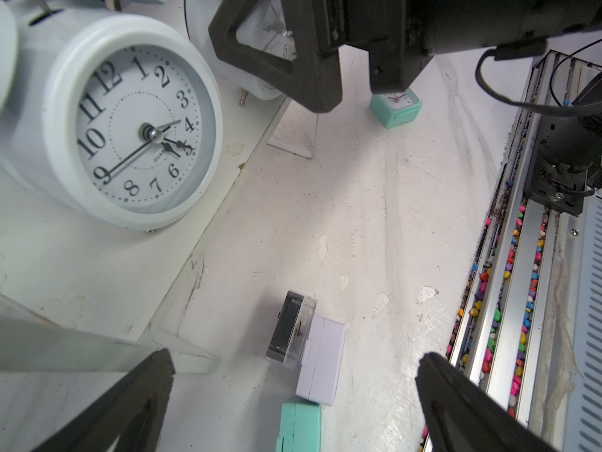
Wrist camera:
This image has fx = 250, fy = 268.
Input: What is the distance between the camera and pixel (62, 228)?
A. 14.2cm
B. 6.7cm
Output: A
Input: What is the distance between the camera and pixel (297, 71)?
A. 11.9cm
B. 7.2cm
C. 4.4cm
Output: A
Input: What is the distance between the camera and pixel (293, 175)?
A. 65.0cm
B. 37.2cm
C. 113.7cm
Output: B
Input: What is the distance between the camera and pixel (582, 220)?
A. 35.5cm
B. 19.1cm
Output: A
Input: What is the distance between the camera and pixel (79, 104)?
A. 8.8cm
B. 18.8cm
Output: A
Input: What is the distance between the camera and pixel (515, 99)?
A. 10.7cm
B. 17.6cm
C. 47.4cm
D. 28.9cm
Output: C
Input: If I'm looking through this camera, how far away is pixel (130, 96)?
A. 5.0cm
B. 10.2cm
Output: B
